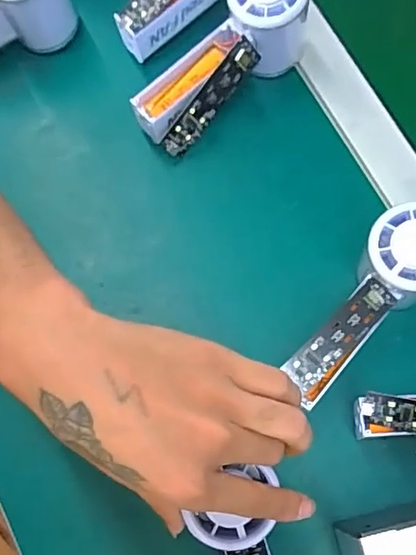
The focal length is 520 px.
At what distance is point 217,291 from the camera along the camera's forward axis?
0.418 metres

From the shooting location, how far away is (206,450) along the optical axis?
0.732 ft

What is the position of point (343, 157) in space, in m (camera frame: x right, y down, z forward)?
(0.107, -0.086, 0.427)

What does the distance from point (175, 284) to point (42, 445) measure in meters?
0.158

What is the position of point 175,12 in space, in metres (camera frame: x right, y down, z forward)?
(-0.024, -0.194, 0.447)

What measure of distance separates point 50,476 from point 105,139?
26.6cm

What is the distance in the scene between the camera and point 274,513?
0.843ft

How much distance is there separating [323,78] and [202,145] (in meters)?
0.117

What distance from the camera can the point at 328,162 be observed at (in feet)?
1.397

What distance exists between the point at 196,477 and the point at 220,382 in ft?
0.154

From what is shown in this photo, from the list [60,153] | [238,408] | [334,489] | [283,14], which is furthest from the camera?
[60,153]

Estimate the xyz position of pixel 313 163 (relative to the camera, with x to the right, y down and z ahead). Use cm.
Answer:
(8.4, -8.1, 42.6)

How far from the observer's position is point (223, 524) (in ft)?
0.875

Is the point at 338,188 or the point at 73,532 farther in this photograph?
the point at 338,188

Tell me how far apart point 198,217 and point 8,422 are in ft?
0.687

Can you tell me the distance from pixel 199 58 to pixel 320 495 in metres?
0.328

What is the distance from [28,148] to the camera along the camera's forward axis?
44.6 cm

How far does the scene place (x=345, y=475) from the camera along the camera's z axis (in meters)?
0.326

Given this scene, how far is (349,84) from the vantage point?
18.02 inches

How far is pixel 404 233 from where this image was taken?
33.1 cm

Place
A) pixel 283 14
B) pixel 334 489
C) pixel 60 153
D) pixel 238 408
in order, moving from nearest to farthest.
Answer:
pixel 238 408 < pixel 334 489 < pixel 283 14 < pixel 60 153

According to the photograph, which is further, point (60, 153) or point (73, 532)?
point (60, 153)
